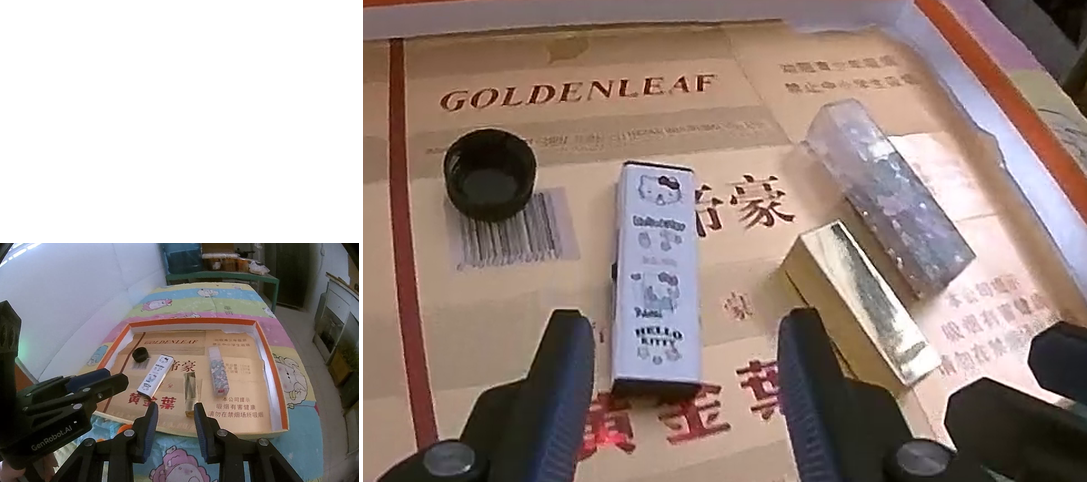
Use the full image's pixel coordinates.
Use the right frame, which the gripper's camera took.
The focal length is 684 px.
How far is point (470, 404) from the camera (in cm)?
17.3
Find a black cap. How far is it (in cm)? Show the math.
Position in the image: (491, 172)
Endpoints: (443, 177), (535, 177)
Span in the image = 535 - 443 = 92 px
Physical span ≈ 3.0 cm
Distance = focal length · physical span / span in the image = 684 · 3.0 / 92 = 22.3 cm
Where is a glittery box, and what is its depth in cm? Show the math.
Position in the image: (888, 199)
Endpoints: (858, 215), (915, 176)
Span in the image = √((915 - 858)² + (215 - 176)²) = 69 px
Physical span ≈ 2.6 cm
Distance = focal length · physical span / span in the image = 684 · 2.6 / 69 = 25.8 cm
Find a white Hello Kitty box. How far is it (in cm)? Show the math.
Position in the image: (657, 277)
Endpoints: (613, 279), (698, 279)
Span in the image = 698 - 613 = 85 px
Physical span ≈ 2.6 cm
Distance = focal length · physical span / span in the image = 684 · 2.6 / 85 = 20.9 cm
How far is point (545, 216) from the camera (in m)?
0.22
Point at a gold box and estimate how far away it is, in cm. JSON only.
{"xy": [861, 304], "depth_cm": 20.4}
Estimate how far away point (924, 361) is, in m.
0.19
